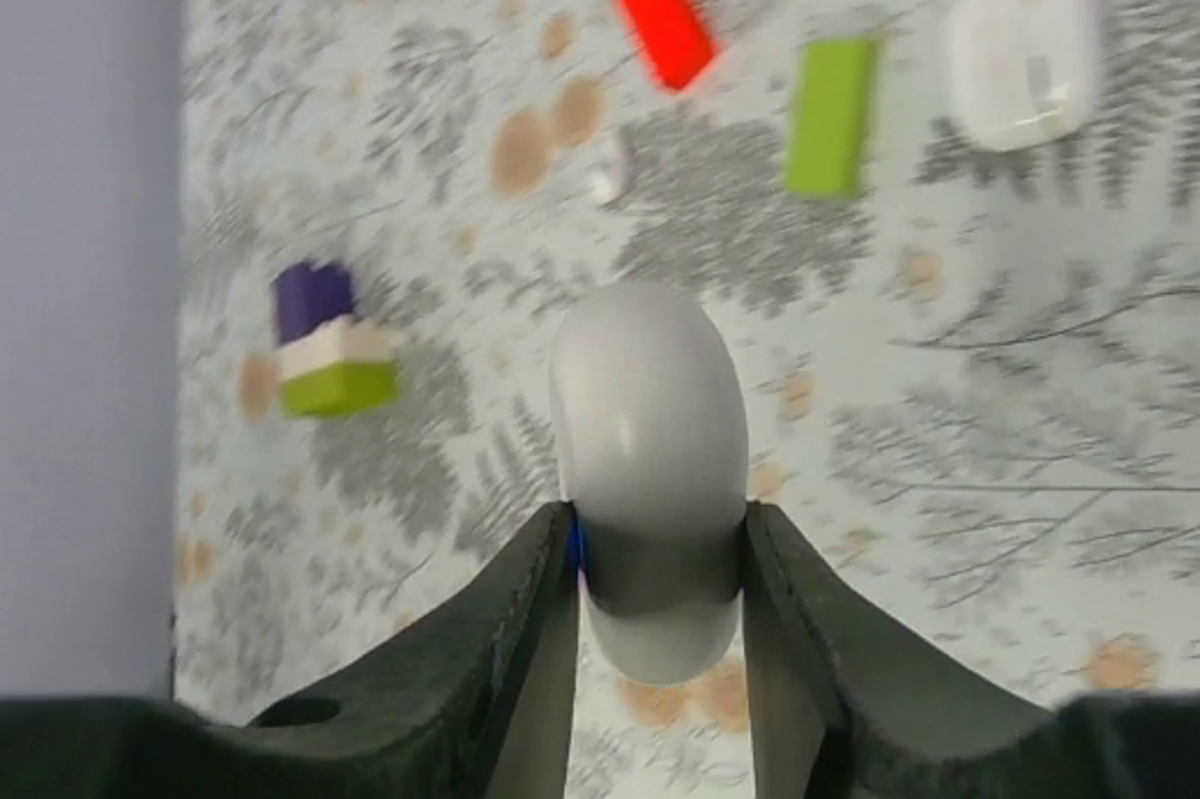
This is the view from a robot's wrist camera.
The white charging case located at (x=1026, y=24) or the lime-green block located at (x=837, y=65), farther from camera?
The lime-green block
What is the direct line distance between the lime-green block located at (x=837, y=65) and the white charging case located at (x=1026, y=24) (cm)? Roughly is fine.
7 centimeters
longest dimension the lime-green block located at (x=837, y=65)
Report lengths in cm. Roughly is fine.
5 centimeters
